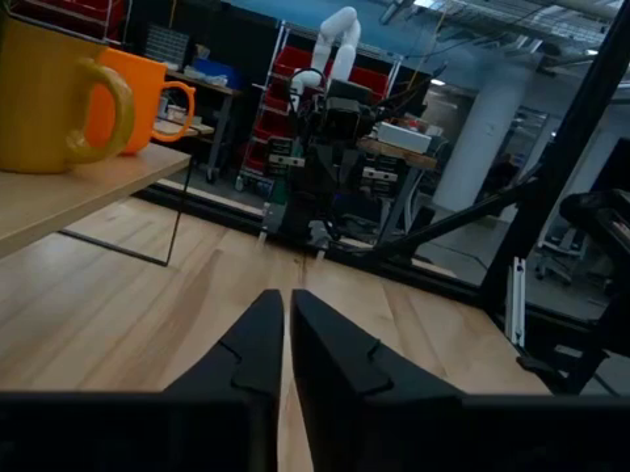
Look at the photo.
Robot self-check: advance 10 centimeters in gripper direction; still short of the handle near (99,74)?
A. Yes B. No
A
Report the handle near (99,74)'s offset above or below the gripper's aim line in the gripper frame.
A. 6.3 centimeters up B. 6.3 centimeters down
A
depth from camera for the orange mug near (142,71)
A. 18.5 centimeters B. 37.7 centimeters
B
